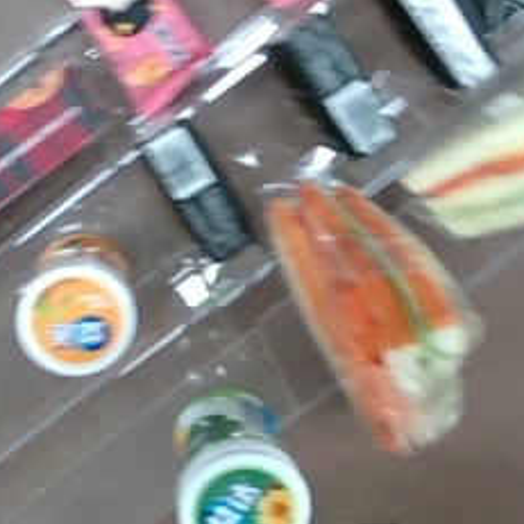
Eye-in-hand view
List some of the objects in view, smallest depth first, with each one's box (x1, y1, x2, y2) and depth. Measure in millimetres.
wrapped sandwich: [265, 181, 481, 451]; 345 mm
small black box: [270, 16, 397, 157]; 418 mm
small black box: [143, 125, 254, 261]; 423 mm

